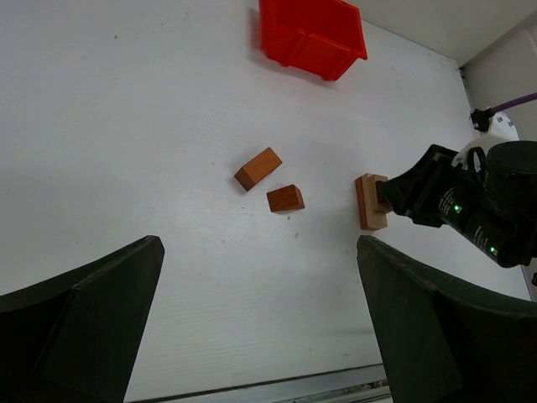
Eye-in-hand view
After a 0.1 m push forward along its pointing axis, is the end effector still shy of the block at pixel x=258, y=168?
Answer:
yes
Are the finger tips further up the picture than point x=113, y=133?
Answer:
no
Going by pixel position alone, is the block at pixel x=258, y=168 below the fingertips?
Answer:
no
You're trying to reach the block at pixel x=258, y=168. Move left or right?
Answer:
left
